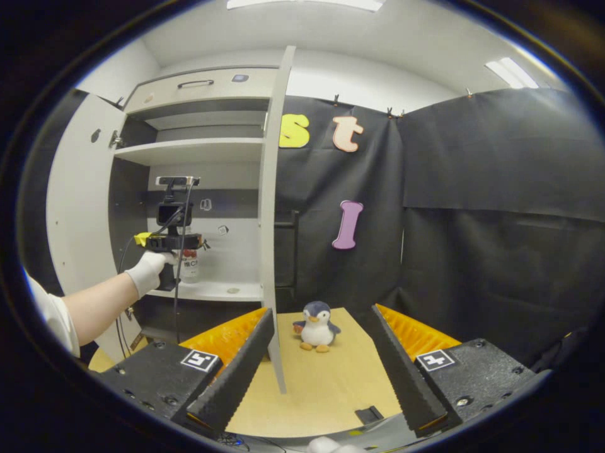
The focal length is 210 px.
real distance the surface at column 184, row 297 to the surface at column 392, row 174: 1202 millimetres
viewer distance to the surface at column 217, row 282: 603 millimetres
camera range to the surface at column 392, row 174: 1064 millimetres
the surface at column 368, row 260 range from camera: 1132 millimetres
camera depth of the surface at column 447, row 255: 831 millimetres
which farther the surface at column 184, row 297 or the surface at column 425, row 108: the surface at column 425, row 108
the surface at column 300, row 292 z-depth: 1085 millimetres
